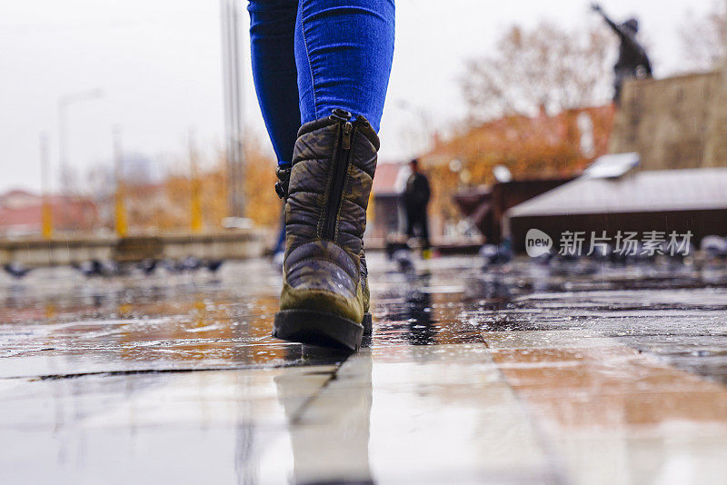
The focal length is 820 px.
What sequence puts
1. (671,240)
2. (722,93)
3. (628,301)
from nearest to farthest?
(628,301) < (671,240) < (722,93)

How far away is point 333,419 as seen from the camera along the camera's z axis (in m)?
1.20

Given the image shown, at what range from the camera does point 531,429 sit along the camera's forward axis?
107cm

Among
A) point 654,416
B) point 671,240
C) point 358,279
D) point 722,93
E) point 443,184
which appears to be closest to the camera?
point 654,416

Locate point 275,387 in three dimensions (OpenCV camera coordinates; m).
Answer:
(-0.16, 0.26, 1.48)

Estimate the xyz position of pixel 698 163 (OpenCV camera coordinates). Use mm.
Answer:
(6070, -1425, 14938)

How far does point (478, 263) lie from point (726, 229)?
324 cm

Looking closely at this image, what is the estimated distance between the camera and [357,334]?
6.29 feet

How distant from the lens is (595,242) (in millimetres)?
10477

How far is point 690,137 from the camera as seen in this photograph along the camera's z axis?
15172 millimetres

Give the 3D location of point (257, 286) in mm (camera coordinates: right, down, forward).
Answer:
(-817, 340, 6355)

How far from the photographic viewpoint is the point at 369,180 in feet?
7.06

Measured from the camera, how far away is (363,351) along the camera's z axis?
1939 millimetres

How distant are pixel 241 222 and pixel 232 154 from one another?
8.09ft

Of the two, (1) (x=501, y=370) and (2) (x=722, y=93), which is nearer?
(1) (x=501, y=370)

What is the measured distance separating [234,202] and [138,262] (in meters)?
5.87

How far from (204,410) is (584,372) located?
676 mm

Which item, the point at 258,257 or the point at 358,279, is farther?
the point at 258,257

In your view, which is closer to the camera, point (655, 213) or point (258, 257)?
point (655, 213)

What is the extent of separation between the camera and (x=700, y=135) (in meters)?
15.1

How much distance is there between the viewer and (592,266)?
8.54 meters

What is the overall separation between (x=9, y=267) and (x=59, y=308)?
8086mm

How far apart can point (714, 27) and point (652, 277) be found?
35.0 metres
